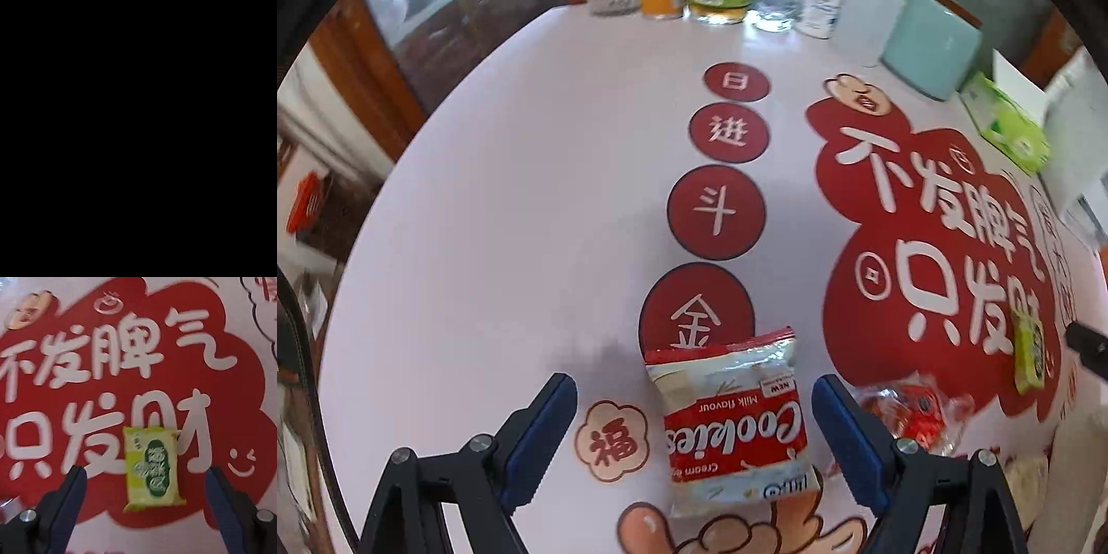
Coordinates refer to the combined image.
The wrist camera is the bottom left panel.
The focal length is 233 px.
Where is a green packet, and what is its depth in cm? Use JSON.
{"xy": [153, 468], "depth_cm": 17.5}
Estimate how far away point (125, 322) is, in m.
0.244
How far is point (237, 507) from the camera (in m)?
0.084
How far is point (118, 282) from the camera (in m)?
0.268
